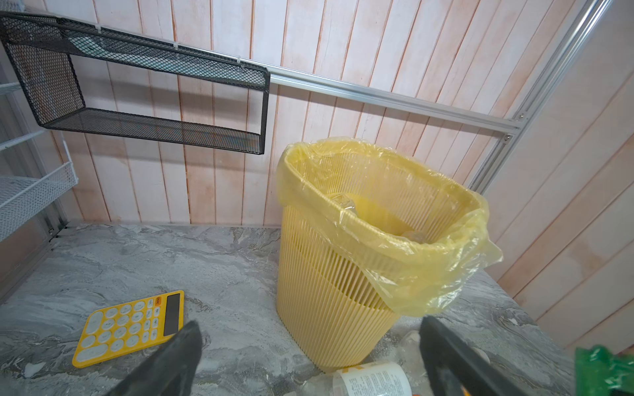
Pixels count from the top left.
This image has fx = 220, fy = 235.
Which half, top or bottom, does the yellow calculator occupy after the frame is given a three-quarter turn clockwise? Answer: bottom
A puck slides from the yellow calculator horizontally toward the left border of the image. Will it go over the image's central vertical line? Answer: no
